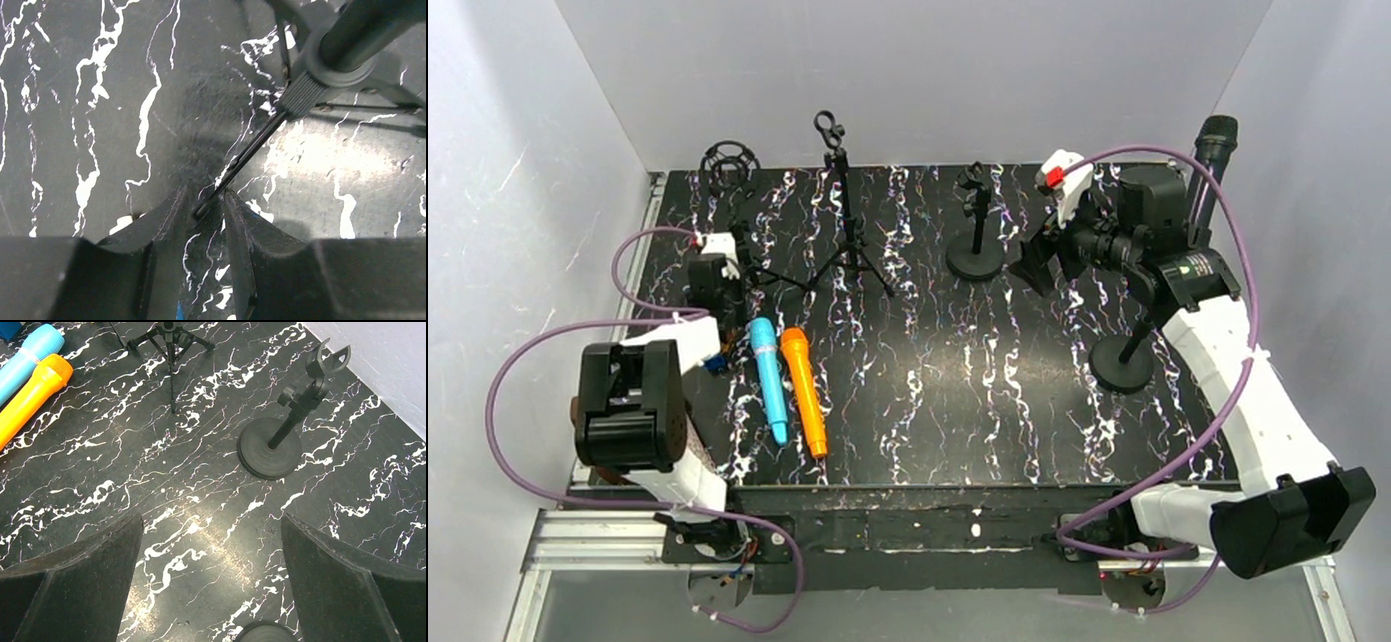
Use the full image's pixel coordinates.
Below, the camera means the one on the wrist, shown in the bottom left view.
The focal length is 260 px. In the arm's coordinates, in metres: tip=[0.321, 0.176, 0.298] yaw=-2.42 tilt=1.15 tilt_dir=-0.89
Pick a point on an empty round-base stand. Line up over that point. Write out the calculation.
Empty round-base stand: at (269, 449)
Where the gripper would land: (196, 546)
Offset right in the image: about 0.124 m
Offset up in the image: about 0.161 m
Image right, in the arm's axes = (cos(yaw), sin(yaw)) = (cos(-2.42), sin(-2.42)) = (-0.751, -0.661)
Image up, in the arm's axes = (-sin(yaw), cos(yaw)) = (0.661, -0.751)
Move = offset right * image right + offset up * image up = 0.124 * (-0.751, -0.661) + 0.161 * (0.661, -0.751) = (0.013, -0.203) m
New position = tip + move = (0.321, 0.176) + (0.013, -0.203) = (0.334, -0.027) m
Length of the move = sqrt(0.013^2 + (-0.203)^2) = 0.203 m
Lined up already (within 0.02 m)? 0.203 >= 0.02, so no
